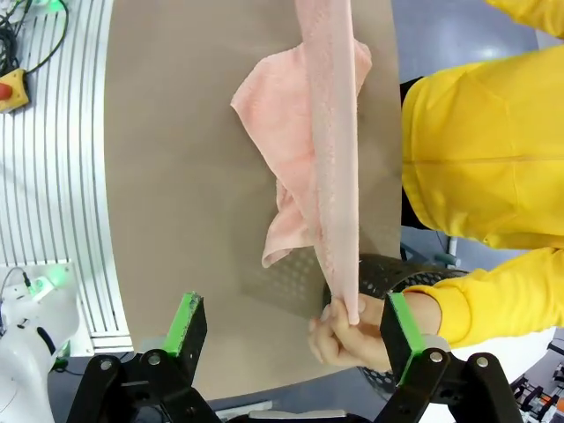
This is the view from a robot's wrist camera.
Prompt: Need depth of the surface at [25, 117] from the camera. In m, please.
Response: It's about 0.523 meters away.

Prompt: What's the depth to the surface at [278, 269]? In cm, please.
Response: 61.5 centimeters.

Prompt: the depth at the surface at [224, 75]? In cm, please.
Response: The surface at [224, 75] sits about 52.4 centimeters away.

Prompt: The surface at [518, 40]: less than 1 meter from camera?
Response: no

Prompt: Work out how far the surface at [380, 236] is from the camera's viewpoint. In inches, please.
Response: Its depth is about 26.8 inches.

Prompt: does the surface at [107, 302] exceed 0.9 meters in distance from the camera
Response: no

